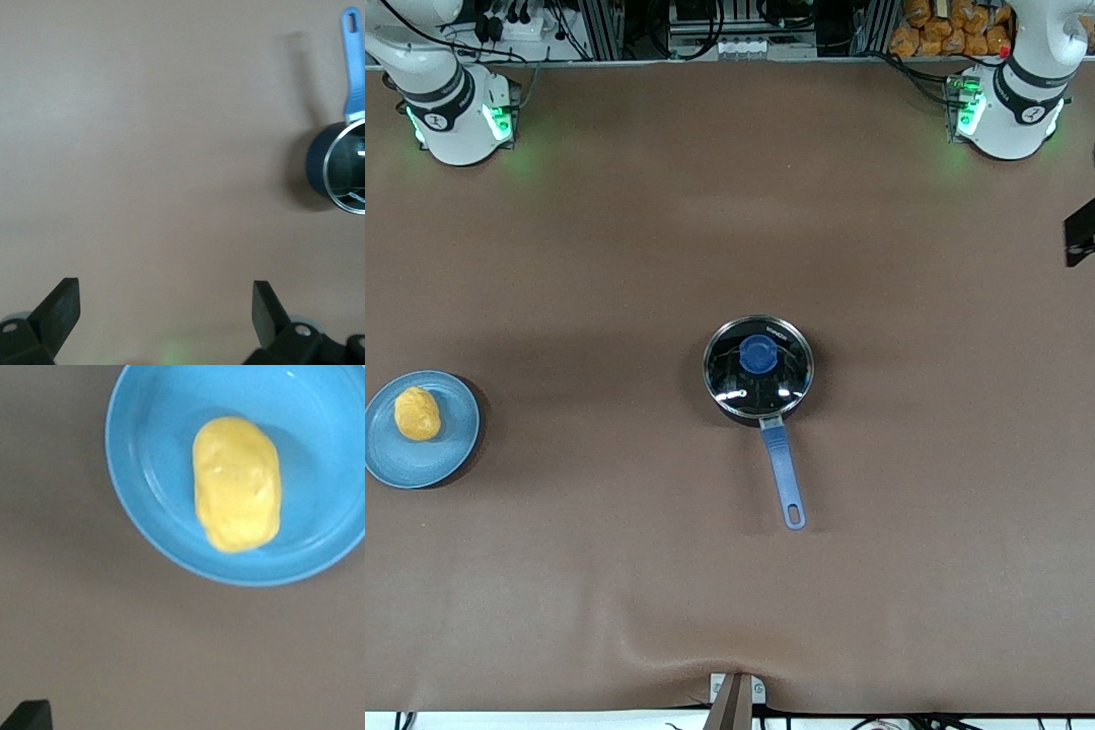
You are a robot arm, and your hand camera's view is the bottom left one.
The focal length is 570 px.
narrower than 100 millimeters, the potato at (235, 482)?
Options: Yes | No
Yes
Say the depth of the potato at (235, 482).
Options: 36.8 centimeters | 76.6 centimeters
36.8 centimeters
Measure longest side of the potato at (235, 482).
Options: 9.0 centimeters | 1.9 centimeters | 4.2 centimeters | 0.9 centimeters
9.0 centimeters
